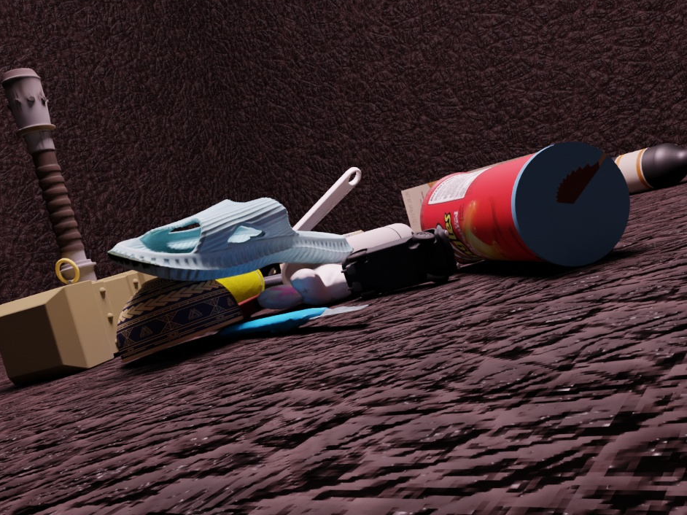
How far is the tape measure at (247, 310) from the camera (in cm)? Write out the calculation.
Opposite edges: (235, 319), (262, 308)
Actual size parallel to the image plane ≈ 3.0 cm
Size in the image = √((262 - 235)² + (319 - 308)²) = 29 px
Focal length ≈ 670 px
Distance = focal length · actual size / size in the image = 670 · 3.0 / 29 = 69.3 cm
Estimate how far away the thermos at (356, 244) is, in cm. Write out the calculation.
Opposite edges: (281, 273), (406, 224)
Actual size parallel to the image plane ≈ 16.8 cm
Size in the image = √((406 - 281)² + (273 - 224)²) = 134 px
Distance = focal length · actual size / size in the image = 670 · 16.8 / 134 = 84.0 cm
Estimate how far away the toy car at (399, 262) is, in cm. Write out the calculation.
Opposite edges: (346, 282), (454, 251)
Actual size parallel to the image plane ≈ 9.7 cm
Size in the image = √((454 - 346)² + (282 - 251)²) = 112 px
Distance = focal length · actual size / size in the image = 670 · 9.7 / 112 = 58.0 cm
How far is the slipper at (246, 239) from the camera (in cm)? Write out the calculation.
Opposite edges: (123, 265), (344, 235)
Actual size parallel to the image plane ≈ 21.0 cm
Size in the image = √((344 - 123)² + (265 - 235)²) = 223 px
Distance = focal length · actual size / size in the image = 670 · 21.0 / 223 = 63.1 cm
